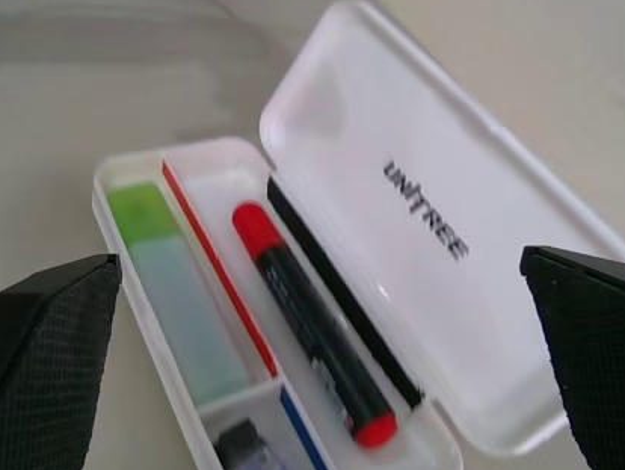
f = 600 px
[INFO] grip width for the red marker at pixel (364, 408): 16 mm
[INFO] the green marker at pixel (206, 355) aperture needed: 23 mm
